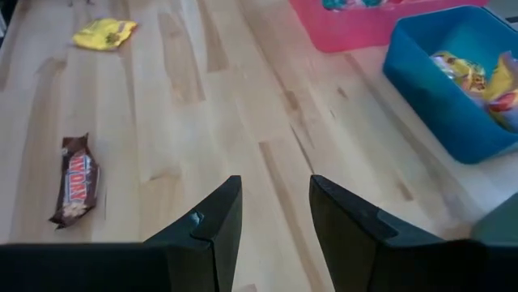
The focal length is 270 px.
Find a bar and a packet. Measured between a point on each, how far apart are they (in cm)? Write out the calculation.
Bar: pixel (77, 178), depth ≈ 24.9 cm
Packet: pixel (104, 32), depth ≈ 39.6 cm
Offset across the image ≈ 21.0 cm
Depth offset = 39.6 − 24.9 = 14.7 cm
Total distance = √(offset across the image² + depth offset²) = √(21.0² + 14.7²) = 25.6 cm
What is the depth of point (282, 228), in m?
0.247
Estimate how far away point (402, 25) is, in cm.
32.3
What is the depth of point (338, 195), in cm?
8.7
